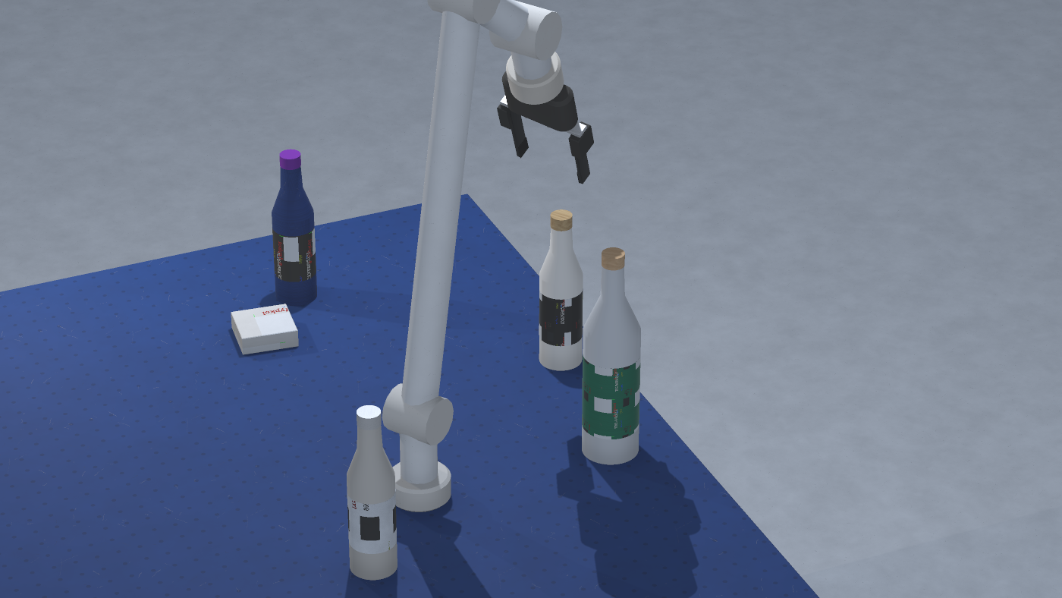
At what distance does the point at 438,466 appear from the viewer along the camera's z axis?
155.61 inches

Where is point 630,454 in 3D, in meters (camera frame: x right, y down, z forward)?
(0.132, 0.205, 4.023)

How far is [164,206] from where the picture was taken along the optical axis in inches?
244.02

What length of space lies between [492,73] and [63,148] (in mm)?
970

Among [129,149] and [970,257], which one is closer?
[970,257]

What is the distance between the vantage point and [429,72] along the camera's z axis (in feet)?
22.048

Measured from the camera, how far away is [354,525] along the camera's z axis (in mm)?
3764

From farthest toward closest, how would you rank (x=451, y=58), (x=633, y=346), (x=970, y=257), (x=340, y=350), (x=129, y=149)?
1. (x=129, y=149)
2. (x=970, y=257)
3. (x=340, y=350)
4. (x=633, y=346)
5. (x=451, y=58)

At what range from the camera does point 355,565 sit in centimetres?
379.7

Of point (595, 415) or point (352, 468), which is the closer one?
point (352, 468)

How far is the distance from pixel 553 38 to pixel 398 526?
0.658 metres

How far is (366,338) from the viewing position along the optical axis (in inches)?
169.02

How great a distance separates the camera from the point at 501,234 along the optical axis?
454.6 cm

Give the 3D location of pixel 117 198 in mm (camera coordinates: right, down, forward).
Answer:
(-848, -206, 6226)

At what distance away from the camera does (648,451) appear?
4044 millimetres

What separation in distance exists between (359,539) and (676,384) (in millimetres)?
1914

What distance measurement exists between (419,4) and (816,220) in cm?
131.8
